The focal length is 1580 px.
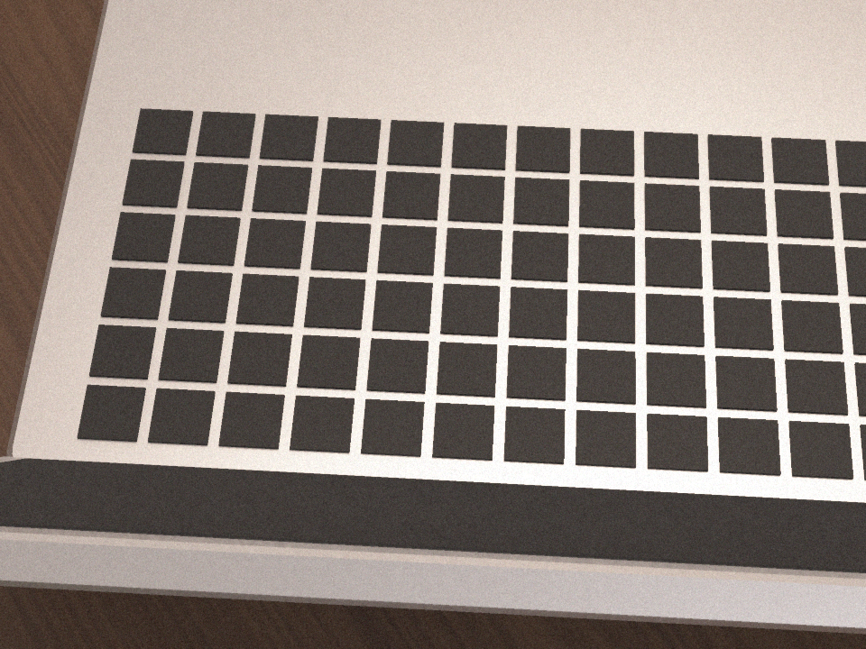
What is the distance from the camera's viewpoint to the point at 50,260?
45.4 centimetres

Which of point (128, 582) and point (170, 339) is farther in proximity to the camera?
point (170, 339)

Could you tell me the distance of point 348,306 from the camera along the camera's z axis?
1.456 ft

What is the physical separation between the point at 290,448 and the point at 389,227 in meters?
0.07

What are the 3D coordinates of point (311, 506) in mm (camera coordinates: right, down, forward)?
(-23, 35, 306)

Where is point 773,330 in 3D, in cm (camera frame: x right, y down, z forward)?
(9.5, 0.2, 44.0)

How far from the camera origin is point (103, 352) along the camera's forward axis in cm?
43.6

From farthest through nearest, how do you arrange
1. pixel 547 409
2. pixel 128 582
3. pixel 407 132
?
1. pixel 407 132
2. pixel 547 409
3. pixel 128 582

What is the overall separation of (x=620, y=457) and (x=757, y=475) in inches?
1.43

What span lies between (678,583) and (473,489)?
0.15 metres

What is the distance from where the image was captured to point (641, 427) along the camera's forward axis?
425 millimetres

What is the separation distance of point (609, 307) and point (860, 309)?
70 mm

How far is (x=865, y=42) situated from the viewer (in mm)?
493

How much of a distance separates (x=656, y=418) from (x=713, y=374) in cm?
2.2

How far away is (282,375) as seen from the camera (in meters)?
0.43

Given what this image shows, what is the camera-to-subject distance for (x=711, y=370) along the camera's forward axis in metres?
0.43

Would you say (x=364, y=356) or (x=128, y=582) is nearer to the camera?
(x=128, y=582)

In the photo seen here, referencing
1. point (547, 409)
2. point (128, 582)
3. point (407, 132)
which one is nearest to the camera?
point (128, 582)

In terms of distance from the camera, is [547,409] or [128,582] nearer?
[128,582]

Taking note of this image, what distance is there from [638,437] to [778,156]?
0.10 meters

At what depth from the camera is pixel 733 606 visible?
23.2cm

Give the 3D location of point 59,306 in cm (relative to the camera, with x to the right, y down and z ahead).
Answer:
(-10.5, -0.5, 44.5)

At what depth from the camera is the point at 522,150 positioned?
1.545 ft
